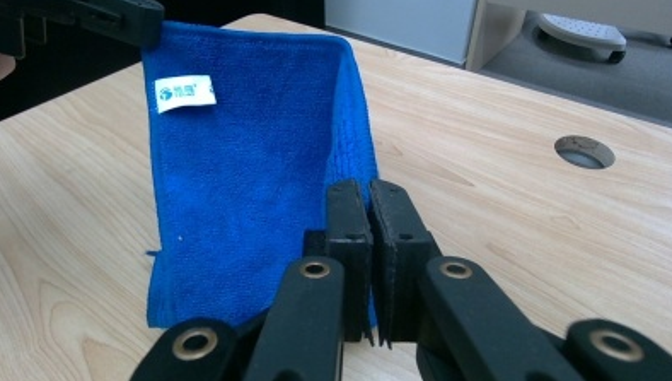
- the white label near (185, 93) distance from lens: 9 in
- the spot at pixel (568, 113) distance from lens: 15 in
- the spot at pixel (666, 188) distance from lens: 12 in
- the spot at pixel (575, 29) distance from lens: 64 in
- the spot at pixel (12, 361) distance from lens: 9 in
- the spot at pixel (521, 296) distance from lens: 10 in
